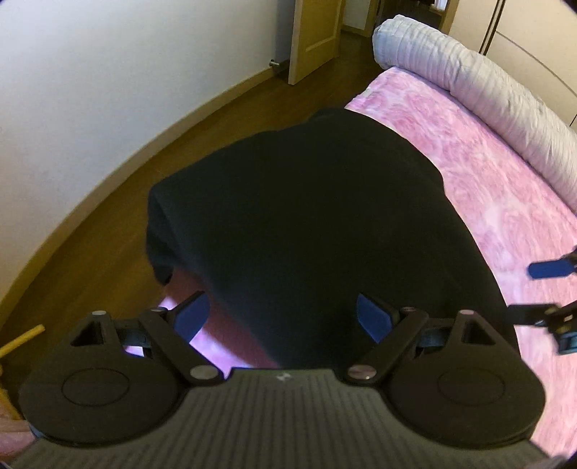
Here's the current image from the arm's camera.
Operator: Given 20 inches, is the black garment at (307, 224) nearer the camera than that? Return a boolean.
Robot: True
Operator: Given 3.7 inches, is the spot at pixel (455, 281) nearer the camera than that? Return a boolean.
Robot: False
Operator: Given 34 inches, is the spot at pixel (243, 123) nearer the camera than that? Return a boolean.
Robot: False
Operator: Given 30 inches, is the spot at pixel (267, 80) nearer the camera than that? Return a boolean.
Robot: False
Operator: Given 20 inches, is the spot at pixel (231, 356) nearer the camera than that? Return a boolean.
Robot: True
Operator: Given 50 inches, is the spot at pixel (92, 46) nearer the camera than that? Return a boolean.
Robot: True
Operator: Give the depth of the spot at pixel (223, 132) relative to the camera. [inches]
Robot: 47.5
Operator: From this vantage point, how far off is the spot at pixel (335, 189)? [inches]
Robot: 10.2
